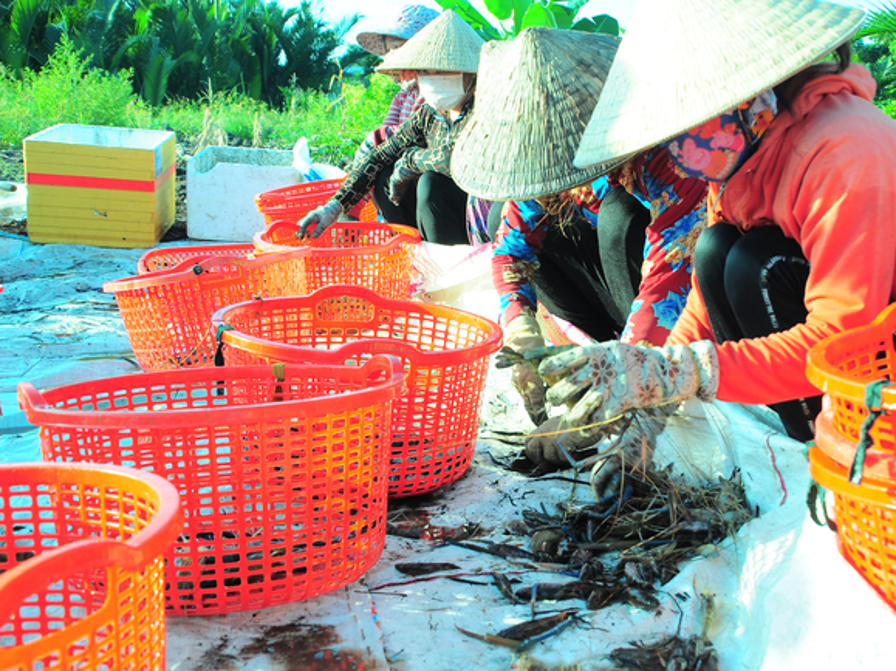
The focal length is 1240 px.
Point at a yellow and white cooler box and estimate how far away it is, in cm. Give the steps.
Pixel: (99, 186)
Edge pixels: (27, 183), (174, 187)
Apparent span = sqrt((174 - 27)^2 + (187 - 183)^2) = 147 px
True span: about 51.1 cm
Depth = focal length * true span / apparent span = 1240 * 51.1 / 147 = 431.0 cm
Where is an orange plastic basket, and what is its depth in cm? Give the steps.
Pixel: (245, 470)
Edge pixels: (22, 405), (384, 507)
Apparent span = sqrt((384 - 22)^2 + (507 - 405)^2) = 376 px
True span: about 53.2 cm
Depth = focal length * true span / apparent span = 1240 * 53.2 / 376 = 175.4 cm
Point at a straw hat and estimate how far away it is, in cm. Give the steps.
Pixel: (533, 113)
Edge pixels: (486, 197), (577, 31)
Apparent span = sqrt((577 - 486)^2 + (197 - 31)^2) = 189 px
True span: about 31.9 cm
Depth = focal length * true span / apparent span = 1240 * 31.9 / 189 = 209.3 cm
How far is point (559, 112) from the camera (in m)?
2.069
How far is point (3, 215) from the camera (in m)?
4.660
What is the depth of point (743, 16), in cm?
178.6
